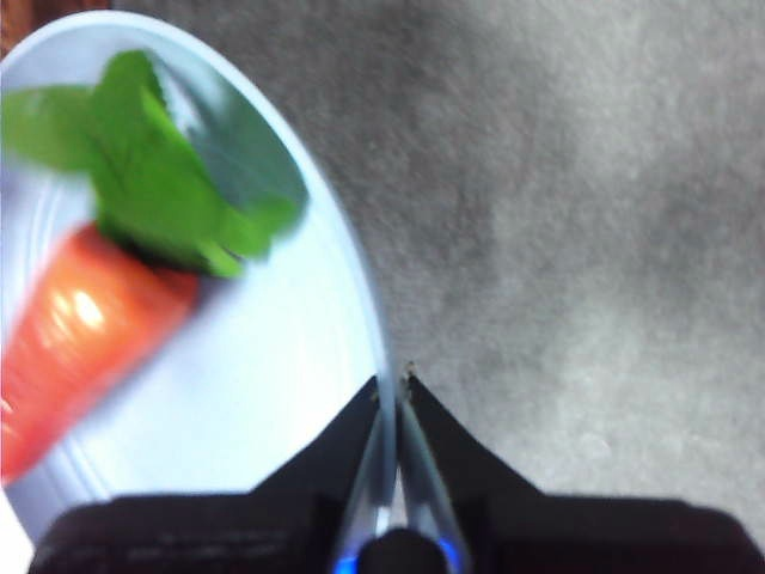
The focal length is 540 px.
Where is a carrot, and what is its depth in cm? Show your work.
Location: (84, 335)
Edge pixels: (25, 304), (109, 388)
Size in the image = sqrt((109 - 25)^2 + (388 - 304)^2) = 119 px
True size: about 3.8 cm
Distance from the camera = focal length * true size / size in the image = 540 * 3.8 / 119 = 17.2 cm
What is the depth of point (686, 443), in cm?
16.1
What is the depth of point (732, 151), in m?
0.149
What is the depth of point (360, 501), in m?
0.090
